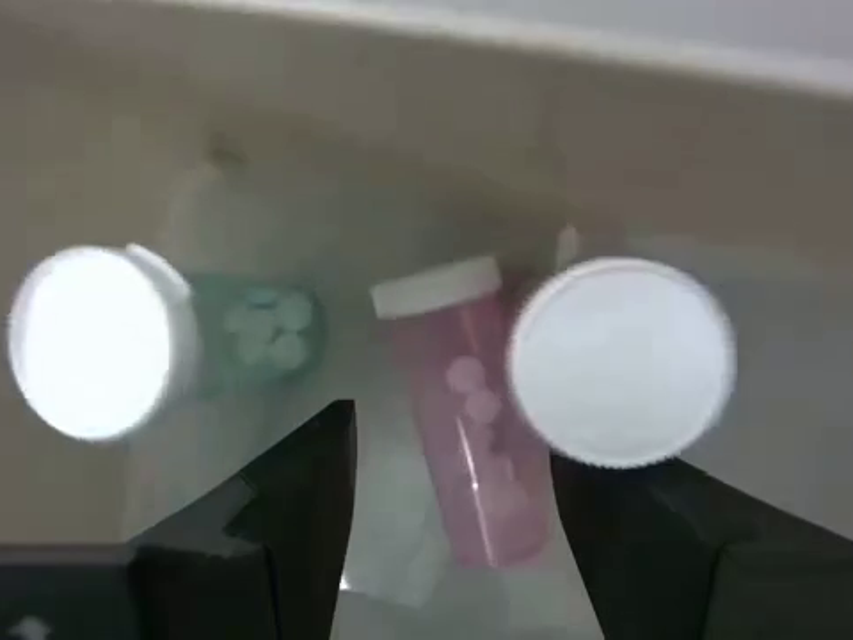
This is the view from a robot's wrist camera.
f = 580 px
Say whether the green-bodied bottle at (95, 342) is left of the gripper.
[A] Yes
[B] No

A

